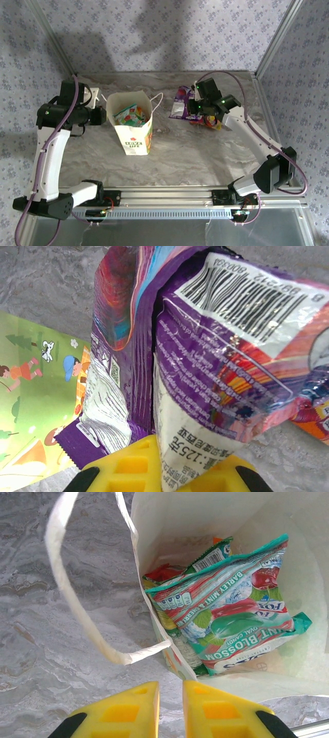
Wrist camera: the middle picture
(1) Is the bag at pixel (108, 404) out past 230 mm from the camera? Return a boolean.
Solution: False
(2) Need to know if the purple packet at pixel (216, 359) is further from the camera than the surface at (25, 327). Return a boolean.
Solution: False
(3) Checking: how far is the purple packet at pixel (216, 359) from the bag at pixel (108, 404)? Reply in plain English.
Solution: Around 81 mm.
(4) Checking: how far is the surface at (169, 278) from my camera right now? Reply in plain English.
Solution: Estimated at 61 mm.
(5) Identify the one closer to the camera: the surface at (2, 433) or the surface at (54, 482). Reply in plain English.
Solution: It's the surface at (2, 433).
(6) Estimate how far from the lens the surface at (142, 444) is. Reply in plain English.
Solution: 81 mm from the camera.
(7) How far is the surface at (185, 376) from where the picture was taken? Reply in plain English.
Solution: Roughly 52 mm.
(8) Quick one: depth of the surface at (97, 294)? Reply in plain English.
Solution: About 91 mm from the camera.
